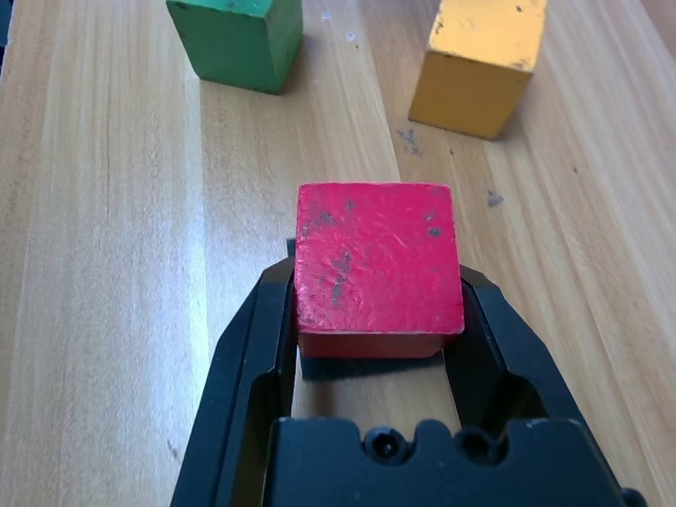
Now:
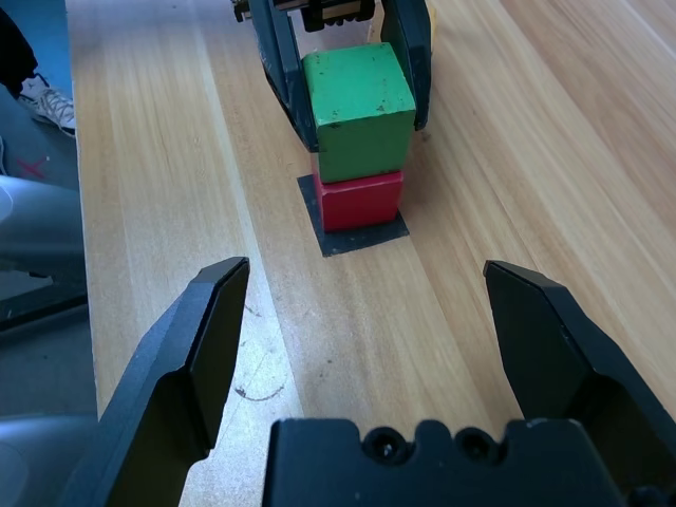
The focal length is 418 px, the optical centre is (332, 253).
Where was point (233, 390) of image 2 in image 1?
out of view
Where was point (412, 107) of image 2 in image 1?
moved
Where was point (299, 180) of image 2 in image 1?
[291, 241]
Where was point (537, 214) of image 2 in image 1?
[656, 365]
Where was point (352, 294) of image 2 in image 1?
hidden
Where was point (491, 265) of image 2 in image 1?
on the gripper
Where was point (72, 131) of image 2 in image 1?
hidden
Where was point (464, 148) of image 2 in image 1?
[551, 227]
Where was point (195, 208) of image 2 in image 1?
[132, 264]
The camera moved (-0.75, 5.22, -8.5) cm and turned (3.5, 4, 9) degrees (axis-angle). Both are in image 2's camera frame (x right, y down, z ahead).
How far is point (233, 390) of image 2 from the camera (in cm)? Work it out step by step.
In image 1: out of view, so can't triangulate
Depth ≈ 19.6 cm
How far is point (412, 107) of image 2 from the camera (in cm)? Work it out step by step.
In image 1: it moved, so can't triangulate
Depth ≈ 16.7 cm
